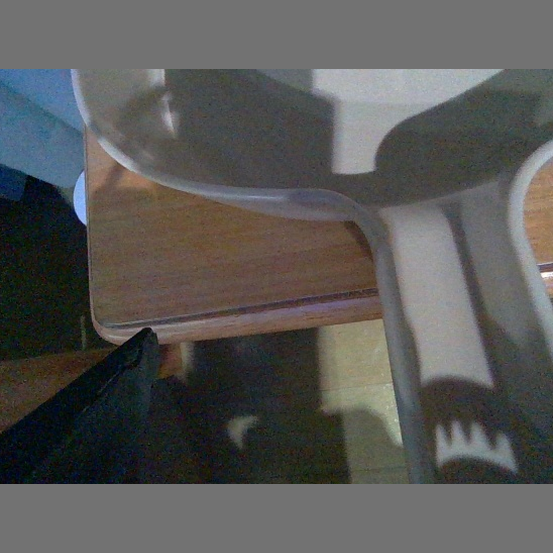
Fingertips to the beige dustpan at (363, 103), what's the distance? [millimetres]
107 mm.
